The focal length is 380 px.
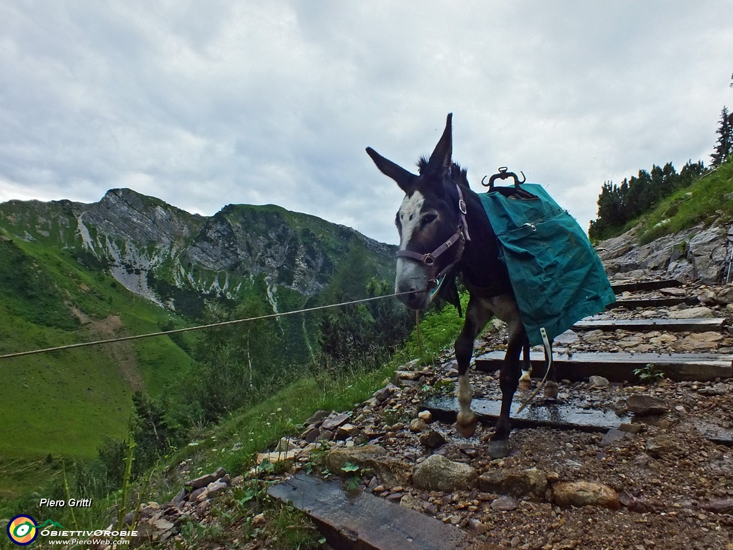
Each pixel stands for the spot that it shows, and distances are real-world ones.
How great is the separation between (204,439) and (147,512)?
28.3 ft

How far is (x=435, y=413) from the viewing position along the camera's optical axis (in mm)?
4334

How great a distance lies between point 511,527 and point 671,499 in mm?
1001

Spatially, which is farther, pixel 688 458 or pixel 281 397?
pixel 281 397

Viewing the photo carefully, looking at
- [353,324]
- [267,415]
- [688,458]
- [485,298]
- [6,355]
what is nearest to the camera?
[6,355]

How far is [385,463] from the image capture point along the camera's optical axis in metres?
3.20

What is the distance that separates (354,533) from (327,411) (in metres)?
3.15

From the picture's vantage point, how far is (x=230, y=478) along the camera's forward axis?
3.97m

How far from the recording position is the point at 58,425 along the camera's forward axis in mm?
63745

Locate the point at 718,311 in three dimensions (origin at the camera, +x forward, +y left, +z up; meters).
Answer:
(6.01, -5.69, -0.59)

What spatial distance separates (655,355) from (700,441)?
6.70 ft

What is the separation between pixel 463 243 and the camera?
346 cm

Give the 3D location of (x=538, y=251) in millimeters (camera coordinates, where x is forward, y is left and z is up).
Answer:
(3718, -1719, 229)

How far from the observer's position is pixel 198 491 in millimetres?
3849

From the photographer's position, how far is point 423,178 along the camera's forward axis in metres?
3.54

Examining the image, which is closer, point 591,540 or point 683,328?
point 591,540

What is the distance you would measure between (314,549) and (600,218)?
1064 inches

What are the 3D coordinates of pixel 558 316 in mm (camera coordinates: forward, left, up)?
(3537, -1821, -392)

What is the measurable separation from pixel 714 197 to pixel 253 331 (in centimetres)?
3810

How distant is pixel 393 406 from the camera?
16.4 feet

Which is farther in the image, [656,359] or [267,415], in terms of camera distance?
[267,415]

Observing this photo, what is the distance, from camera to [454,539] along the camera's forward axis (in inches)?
89.3

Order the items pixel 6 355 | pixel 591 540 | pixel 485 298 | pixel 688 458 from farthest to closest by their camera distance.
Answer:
pixel 485 298
pixel 688 458
pixel 591 540
pixel 6 355
